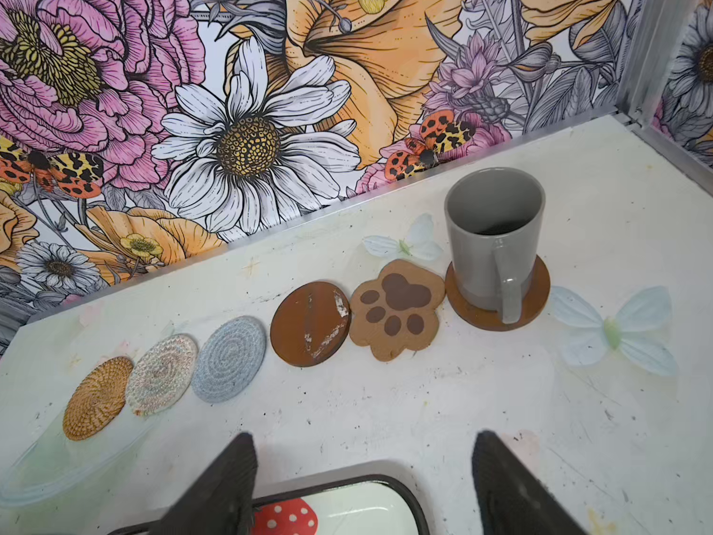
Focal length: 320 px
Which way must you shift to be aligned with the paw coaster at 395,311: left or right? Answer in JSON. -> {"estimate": "right"}
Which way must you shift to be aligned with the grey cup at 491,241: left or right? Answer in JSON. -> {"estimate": "right"}
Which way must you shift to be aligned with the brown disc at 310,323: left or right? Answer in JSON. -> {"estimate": "left"}
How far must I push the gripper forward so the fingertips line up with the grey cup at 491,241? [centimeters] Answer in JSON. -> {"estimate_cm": 17.5}
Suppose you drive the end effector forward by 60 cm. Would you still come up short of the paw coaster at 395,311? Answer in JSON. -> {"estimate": false}
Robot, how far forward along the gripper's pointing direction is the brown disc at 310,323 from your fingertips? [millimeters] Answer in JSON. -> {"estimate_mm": 271}
